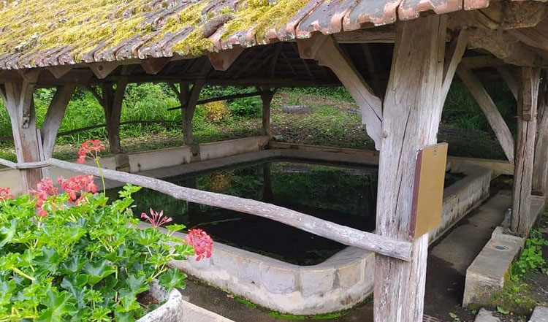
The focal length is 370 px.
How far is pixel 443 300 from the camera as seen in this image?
323 cm

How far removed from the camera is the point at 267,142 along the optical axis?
998 cm

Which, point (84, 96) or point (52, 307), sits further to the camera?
point (84, 96)

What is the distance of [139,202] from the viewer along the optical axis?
6148 mm

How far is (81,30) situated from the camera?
3191 millimetres

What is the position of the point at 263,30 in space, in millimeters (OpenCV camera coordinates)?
(-49, -601, 1706)

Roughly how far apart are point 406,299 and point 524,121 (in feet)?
9.20

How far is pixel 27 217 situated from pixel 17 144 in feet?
11.1

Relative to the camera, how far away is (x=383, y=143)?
1902 mm

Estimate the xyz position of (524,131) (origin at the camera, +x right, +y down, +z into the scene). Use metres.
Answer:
(2.57, -0.30, 3.80)

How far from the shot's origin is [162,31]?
239 cm

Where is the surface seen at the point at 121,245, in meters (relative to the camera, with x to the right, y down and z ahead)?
(-0.54, 0.30, 1.31)

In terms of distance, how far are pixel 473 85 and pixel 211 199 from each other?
3.06 meters

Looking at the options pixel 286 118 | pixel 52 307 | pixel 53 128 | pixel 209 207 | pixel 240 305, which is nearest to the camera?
pixel 52 307

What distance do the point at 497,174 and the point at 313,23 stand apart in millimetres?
7051

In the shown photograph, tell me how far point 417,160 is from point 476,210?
4725mm

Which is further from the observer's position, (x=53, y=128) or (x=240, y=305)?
(x=53, y=128)

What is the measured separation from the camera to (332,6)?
1.56 m

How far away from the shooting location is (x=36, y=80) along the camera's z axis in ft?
12.1

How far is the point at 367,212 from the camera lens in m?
5.82

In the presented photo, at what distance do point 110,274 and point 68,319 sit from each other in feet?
0.69

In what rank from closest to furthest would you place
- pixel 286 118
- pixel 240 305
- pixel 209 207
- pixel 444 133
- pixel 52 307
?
pixel 52 307
pixel 240 305
pixel 209 207
pixel 444 133
pixel 286 118

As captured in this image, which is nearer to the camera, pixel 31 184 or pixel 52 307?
pixel 52 307
